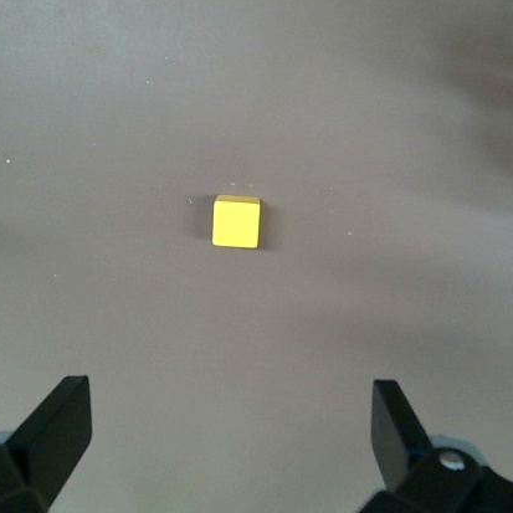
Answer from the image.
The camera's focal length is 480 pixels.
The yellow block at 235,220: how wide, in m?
0.048

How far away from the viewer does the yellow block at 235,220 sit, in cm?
52.1

